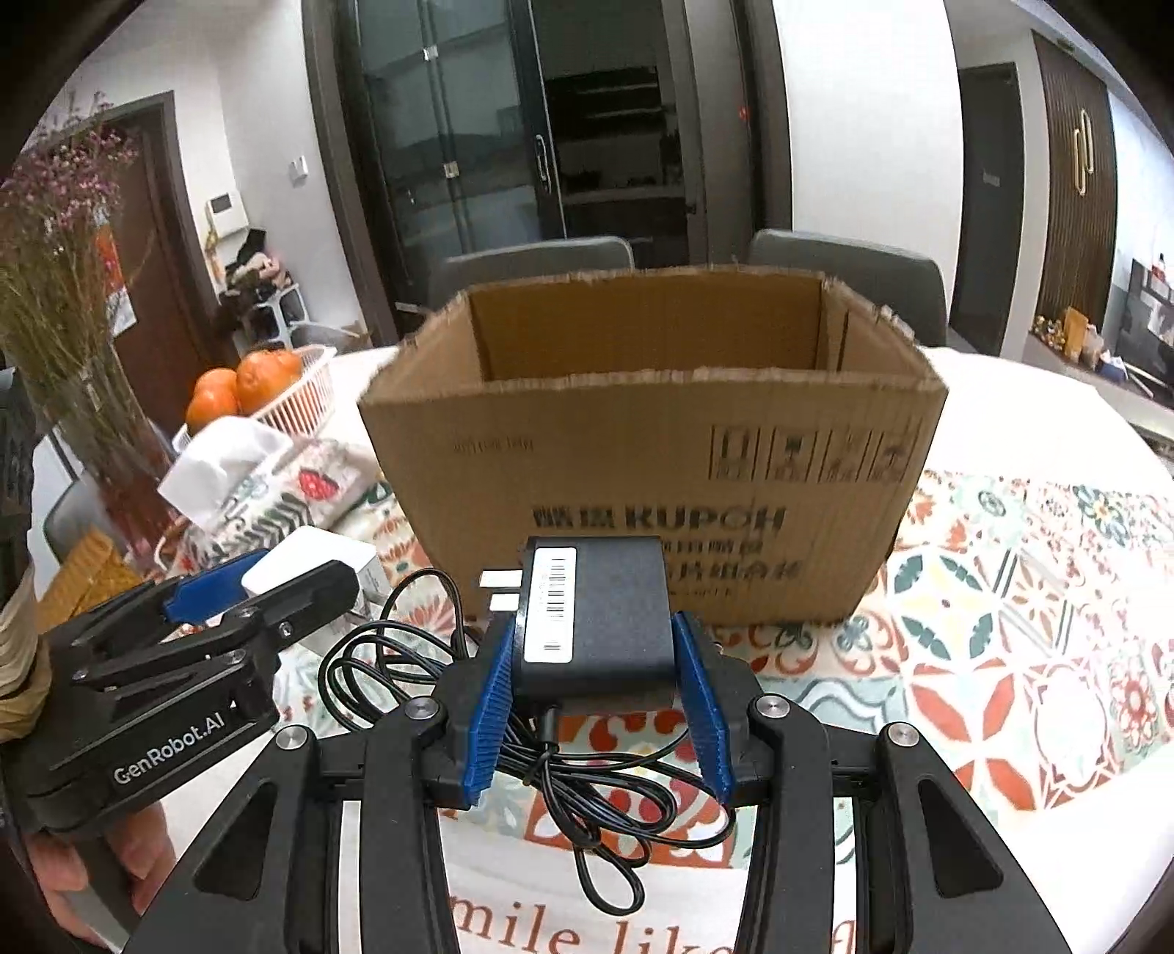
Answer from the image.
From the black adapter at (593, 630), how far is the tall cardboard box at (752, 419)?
9.0 centimetres
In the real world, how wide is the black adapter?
3.9 centimetres
